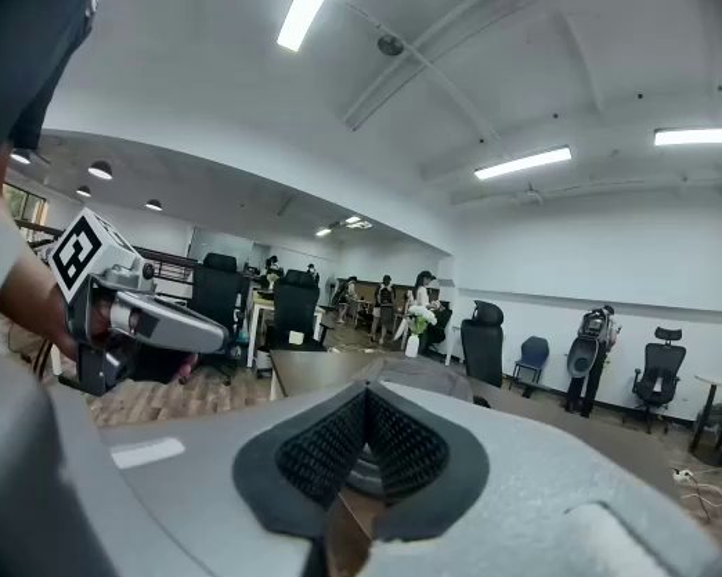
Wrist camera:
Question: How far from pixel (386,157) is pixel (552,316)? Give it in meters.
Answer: 3.37

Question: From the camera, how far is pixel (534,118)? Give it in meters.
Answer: 1.47

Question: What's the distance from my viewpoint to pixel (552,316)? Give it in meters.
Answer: 2.32

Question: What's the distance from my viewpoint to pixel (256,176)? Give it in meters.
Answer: 2.03

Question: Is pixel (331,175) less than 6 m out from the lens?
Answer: yes

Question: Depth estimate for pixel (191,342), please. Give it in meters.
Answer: 0.14

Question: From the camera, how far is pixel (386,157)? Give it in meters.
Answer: 2.78

